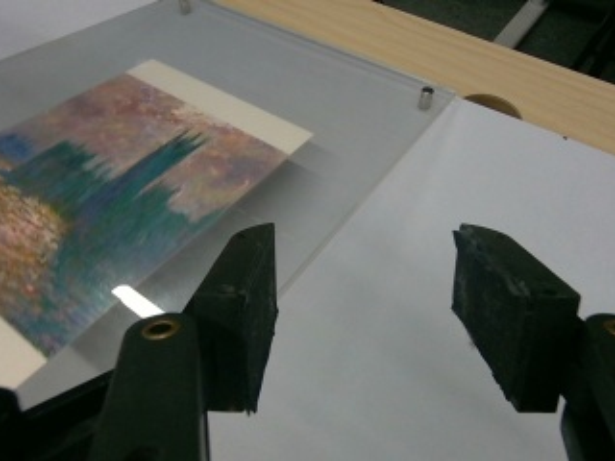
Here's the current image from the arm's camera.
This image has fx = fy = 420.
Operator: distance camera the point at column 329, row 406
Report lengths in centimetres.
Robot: 18.3 centimetres
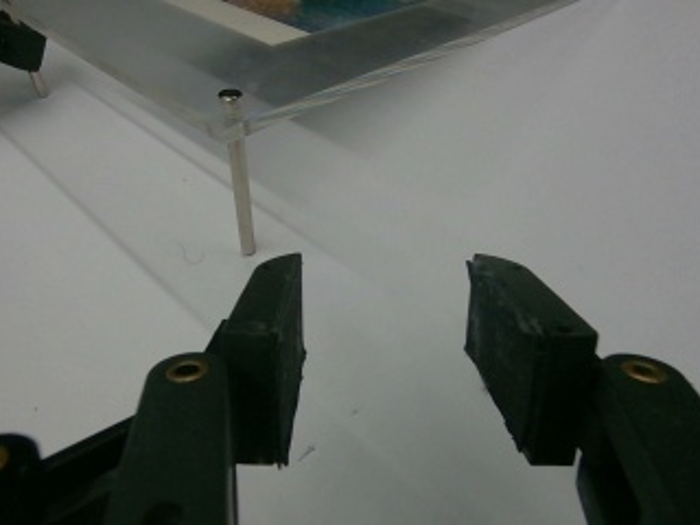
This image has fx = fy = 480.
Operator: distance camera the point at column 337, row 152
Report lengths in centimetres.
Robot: 24.4 centimetres
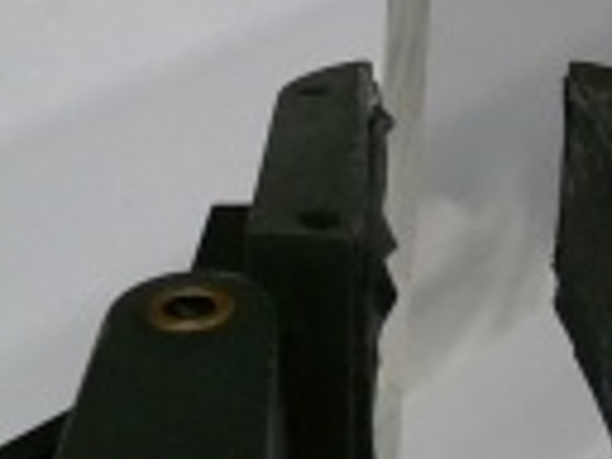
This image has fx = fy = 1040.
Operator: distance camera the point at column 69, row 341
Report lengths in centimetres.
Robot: 28.7 centimetres
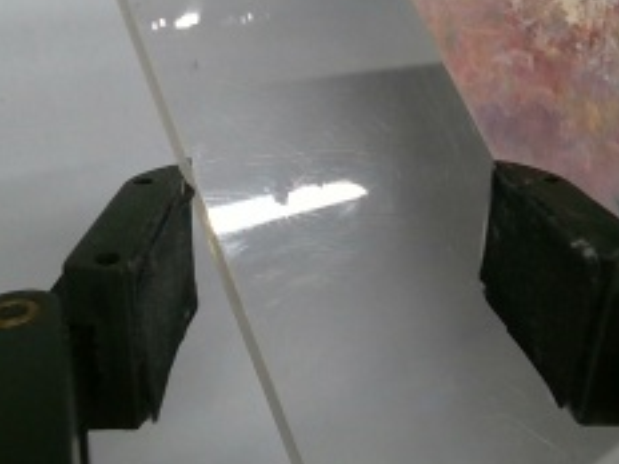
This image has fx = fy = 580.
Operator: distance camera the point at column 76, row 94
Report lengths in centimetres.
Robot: 14.3 centimetres
